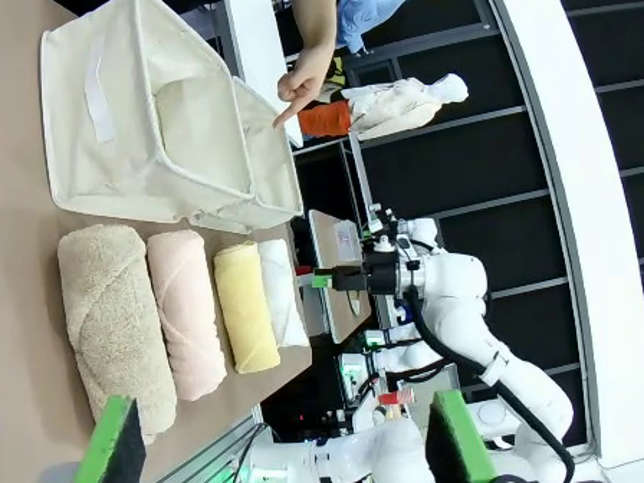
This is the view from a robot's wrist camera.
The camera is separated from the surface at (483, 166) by 4.15 m.
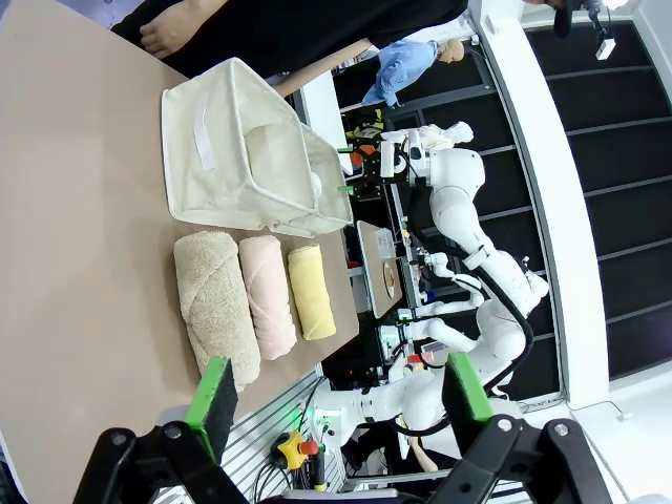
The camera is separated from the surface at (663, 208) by 3.21 m.
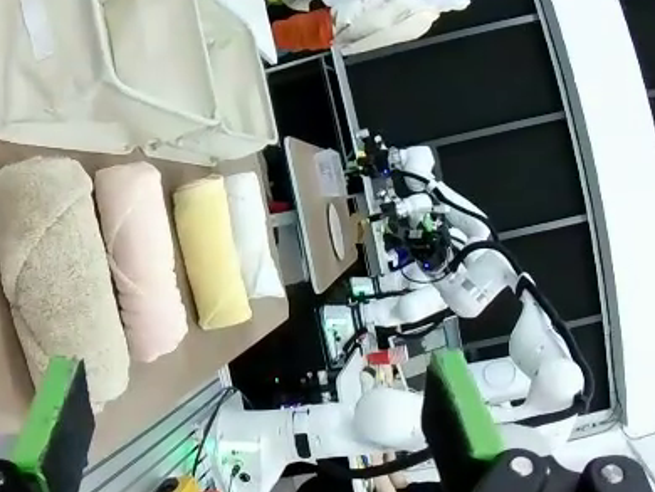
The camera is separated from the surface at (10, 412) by 0.44 m.
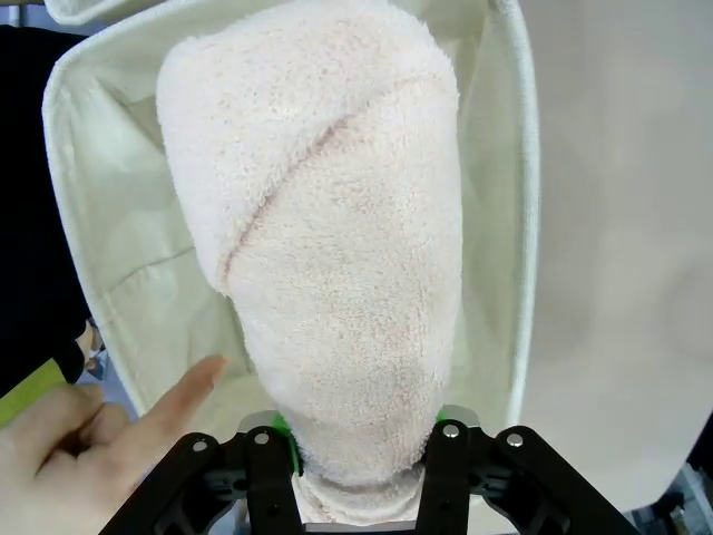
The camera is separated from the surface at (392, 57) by 0.08 m.
